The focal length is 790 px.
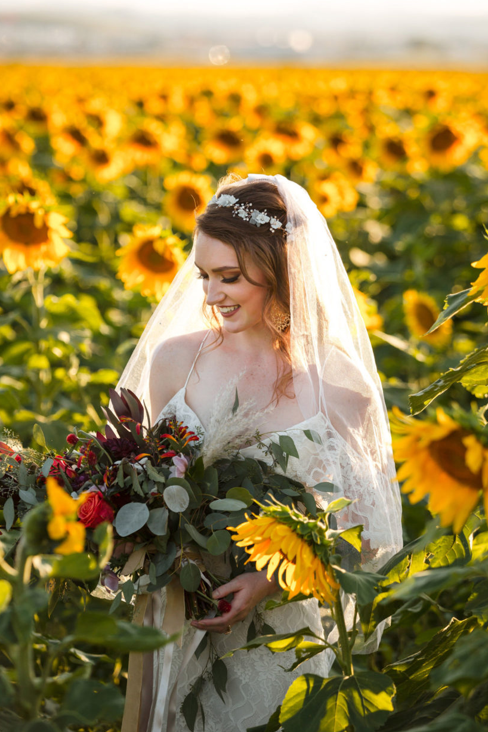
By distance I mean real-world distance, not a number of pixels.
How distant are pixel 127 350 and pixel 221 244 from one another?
7.33 ft

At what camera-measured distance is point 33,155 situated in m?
8.32

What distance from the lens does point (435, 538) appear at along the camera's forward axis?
150 centimetres

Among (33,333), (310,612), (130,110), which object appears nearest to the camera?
(310,612)

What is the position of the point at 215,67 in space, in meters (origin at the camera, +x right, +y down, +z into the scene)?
(-1.20, -12.64, 33.08)

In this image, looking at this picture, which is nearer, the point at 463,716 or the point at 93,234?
the point at 463,716

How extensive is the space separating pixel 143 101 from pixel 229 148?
2786mm

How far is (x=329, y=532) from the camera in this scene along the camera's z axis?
57.7 inches

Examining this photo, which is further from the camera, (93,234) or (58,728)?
(93,234)

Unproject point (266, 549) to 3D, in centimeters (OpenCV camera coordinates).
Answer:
(4, 34, 148)

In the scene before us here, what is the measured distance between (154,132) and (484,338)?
12.1ft

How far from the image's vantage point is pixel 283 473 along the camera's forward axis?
2.04 m

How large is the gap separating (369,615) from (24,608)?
751mm

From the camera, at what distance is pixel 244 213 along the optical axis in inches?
90.4

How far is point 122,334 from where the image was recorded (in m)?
4.64

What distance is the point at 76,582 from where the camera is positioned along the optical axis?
1.99 metres

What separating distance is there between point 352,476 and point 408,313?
2.49 m

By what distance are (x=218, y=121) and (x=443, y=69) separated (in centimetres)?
2418

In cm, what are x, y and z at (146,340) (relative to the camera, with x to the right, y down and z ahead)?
(-33, -9, 266)

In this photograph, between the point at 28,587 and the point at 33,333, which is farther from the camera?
the point at 33,333

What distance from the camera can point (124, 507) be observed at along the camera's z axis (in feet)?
5.61

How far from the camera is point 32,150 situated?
24.4 feet

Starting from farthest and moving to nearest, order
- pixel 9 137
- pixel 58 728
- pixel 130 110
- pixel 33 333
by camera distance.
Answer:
1. pixel 130 110
2. pixel 9 137
3. pixel 33 333
4. pixel 58 728
